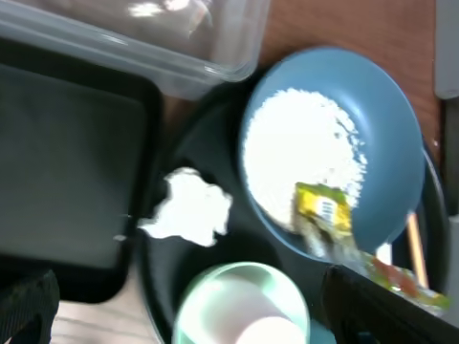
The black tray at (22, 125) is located twenty-four centimetres from the end effector's fingertips.
